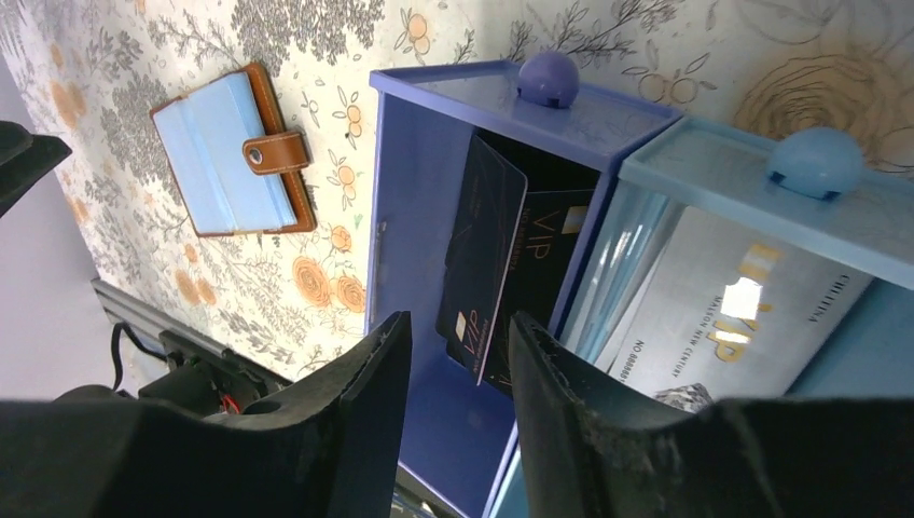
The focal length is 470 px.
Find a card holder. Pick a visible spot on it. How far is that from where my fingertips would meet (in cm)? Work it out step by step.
Where the fingertips would meet: pixel (458, 322), depth ≈ 14.9 cm
Card holder: pixel (236, 155), depth ≈ 29.6 cm
Ahead = object depth − fingertip depth = 29.6 − 14.9 = 14.7 cm
Right of the fingertips ≈ -14.3 cm
Down from the fingertips ≈ -8.7 cm
Distance = √(ahead² + right² + down²) = √(14.7² + (-14.3)² + (-8.7)²) = 22.3 cm
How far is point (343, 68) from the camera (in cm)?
23.7
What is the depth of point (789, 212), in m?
0.09
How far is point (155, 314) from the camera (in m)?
0.55
